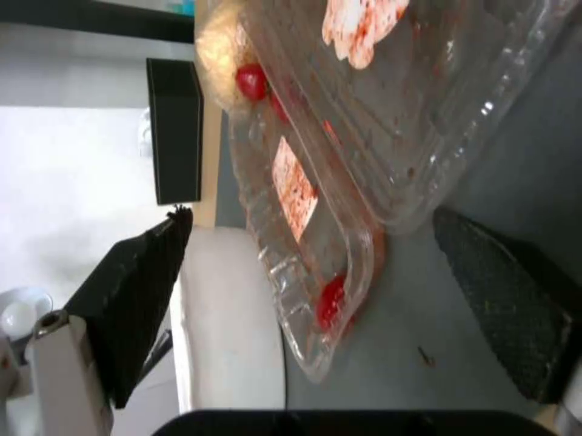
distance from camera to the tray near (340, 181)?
Approximately 16.3 cm.

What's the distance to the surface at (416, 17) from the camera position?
Approximately 12.4 cm.

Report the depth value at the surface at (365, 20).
Approximately 14.9 cm.

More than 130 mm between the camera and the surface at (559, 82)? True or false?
False.

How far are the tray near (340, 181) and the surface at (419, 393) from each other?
Approximately 9.0 cm.

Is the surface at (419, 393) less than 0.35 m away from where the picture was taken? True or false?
True.

